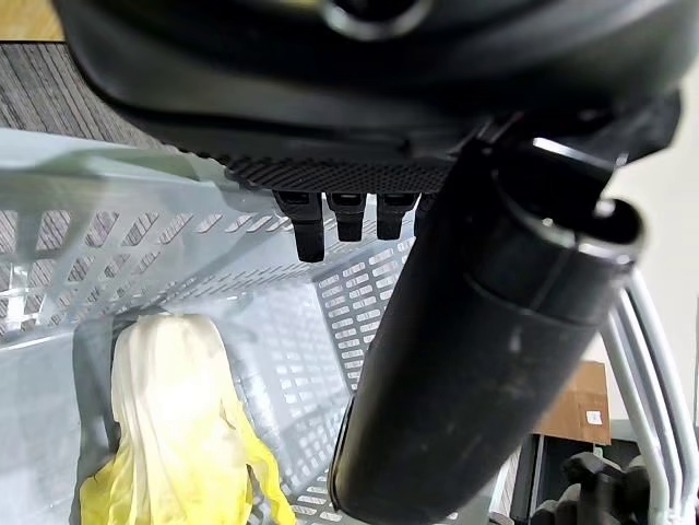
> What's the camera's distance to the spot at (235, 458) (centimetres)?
23.5 centimetres
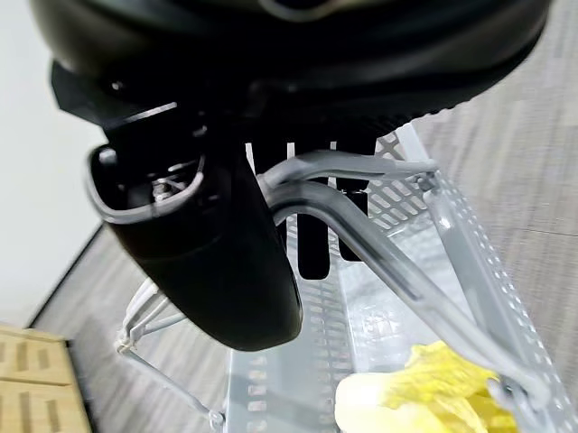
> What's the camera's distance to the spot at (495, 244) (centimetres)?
61.0 centimetres
